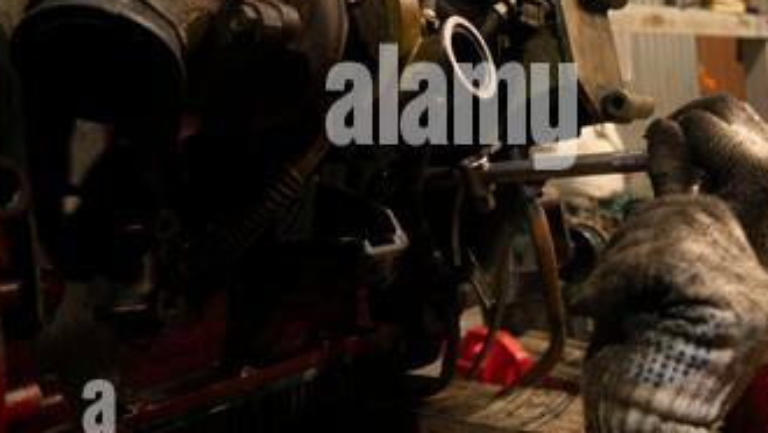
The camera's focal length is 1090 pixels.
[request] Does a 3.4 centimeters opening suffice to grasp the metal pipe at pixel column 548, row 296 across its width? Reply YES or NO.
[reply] YES
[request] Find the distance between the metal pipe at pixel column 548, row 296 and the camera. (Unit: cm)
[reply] 96.4
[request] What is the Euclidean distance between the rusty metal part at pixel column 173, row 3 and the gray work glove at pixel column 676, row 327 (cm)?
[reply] 35.4
